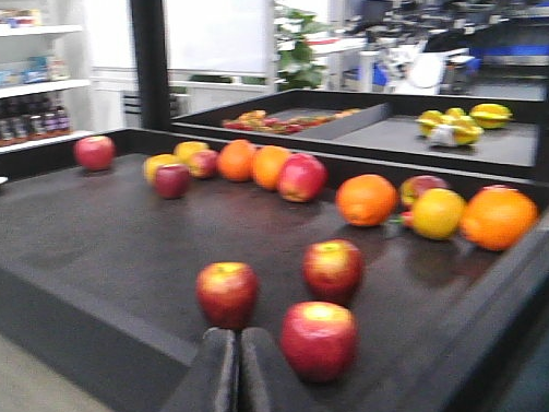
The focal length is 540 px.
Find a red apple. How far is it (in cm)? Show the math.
Location: (302, 174)
Endpoints: (291, 200), (313, 156)
Apparent span = √((313 - 291)² + (200 - 156)²) = 49 px
Real span ≈ 9.6 cm
Distance from the camera = focal length · real span / apparent span = 540 · 9.6 / 49 = 105.8 cm
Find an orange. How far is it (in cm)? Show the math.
Location: (366, 199)
Endpoints: (335, 199), (397, 199)
Apparent span = 397 - 335 = 62 px
Real span ≈ 10.3 cm
Distance from the camera = focal length · real span / apparent span = 540 · 10.3 / 62 = 89.7 cm
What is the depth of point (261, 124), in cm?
174.6
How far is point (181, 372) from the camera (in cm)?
46.3
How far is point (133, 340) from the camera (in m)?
0.50
